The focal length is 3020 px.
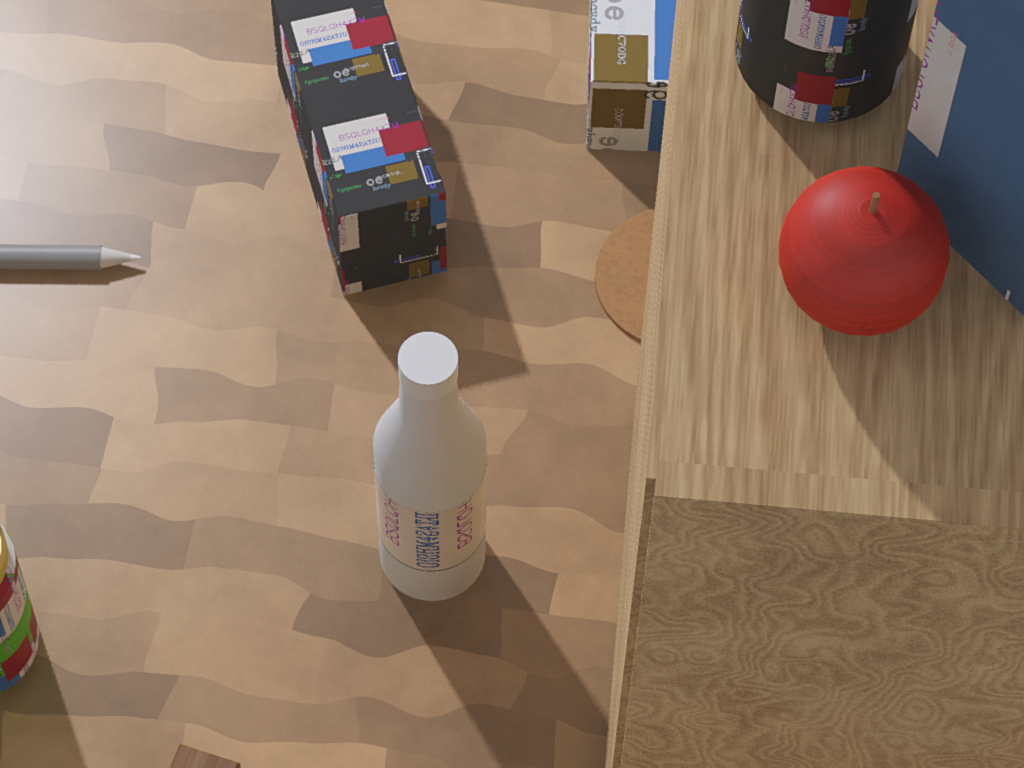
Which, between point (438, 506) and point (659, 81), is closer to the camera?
point (438, 506)

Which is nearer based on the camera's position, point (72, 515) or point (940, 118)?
point (940, 118)

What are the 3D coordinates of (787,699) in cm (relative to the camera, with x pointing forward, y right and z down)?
(121.9, 11.1, 12.7)

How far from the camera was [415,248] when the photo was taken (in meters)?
1.774

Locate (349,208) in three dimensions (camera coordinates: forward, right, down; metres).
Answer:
(1.723, -0.093, -0.100)

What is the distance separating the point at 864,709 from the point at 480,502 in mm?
446

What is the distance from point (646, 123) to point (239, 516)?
34.5 centimetres

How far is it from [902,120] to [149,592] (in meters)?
0.698

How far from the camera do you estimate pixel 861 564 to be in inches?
43.37

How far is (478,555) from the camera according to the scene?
5.541 feet

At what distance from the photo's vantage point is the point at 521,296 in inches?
70.88

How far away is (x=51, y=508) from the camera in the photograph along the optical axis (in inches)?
68.13

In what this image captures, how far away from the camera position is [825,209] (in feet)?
3.489

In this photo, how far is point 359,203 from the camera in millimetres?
1725

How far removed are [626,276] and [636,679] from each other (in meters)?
0.616

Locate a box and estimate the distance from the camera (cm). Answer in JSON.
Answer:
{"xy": [361, 140], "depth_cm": 174.5}

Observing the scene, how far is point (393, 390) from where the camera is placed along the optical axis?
1.769 m

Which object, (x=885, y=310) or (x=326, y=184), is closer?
(x=885, y=310)
